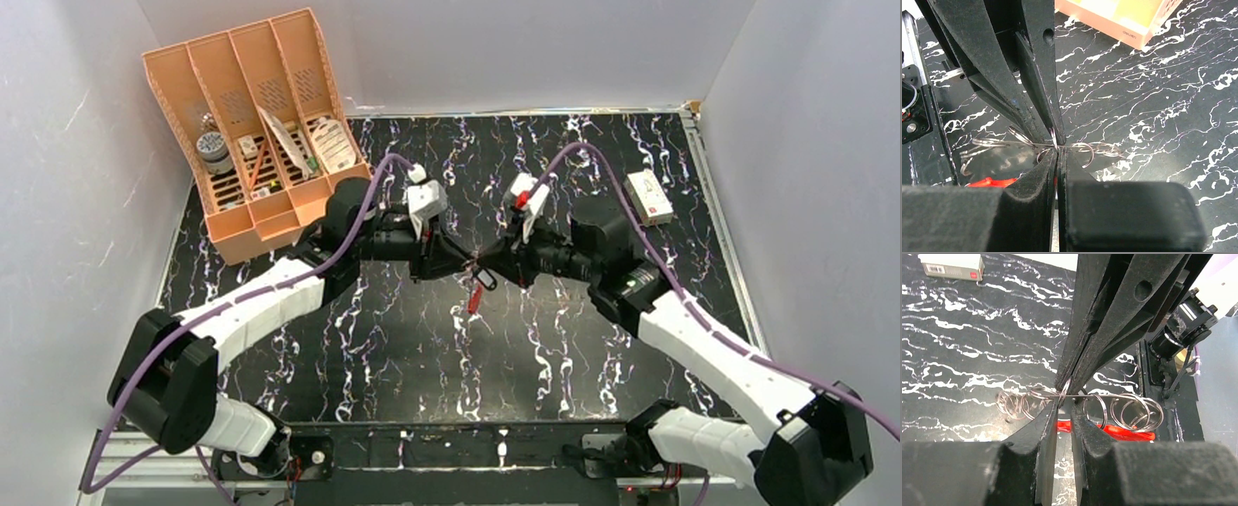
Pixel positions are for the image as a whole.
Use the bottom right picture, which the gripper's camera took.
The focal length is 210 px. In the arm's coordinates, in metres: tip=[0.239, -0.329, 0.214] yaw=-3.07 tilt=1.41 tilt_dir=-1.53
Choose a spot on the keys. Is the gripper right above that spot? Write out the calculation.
Keys: at (1065, 391)
Going straight down, the gripper lands at: (1035, 458)
Error right in the picture: about -0.003 m
Error up in the picture: about 0.004 m
Picture right, in the arm's axes = (cos(yaw), sin(yaw)) = (cos(-3.07), sin(-3.07)) = (-0.997, -0.072)
Picture up, in the arm's axes = (-sin(yaw), cos(yaw)) = (0.072, -0.997)
Move = error right * picture right + error up * picture up = -0.003 * (-0.997, -0.072) + 0.004 * (0.072, -0.997) = (0.003, -0.004) m
New position = tip + move = (0.239, -0.329) + (0.003, -0.004) = (0.242, -0.333) m
Length of the move = sqrt(0.003^2 + (-0.004)^2) = 0.005 m
Lined up (within 0.02 m)? 0.005 < 0.02, so yes
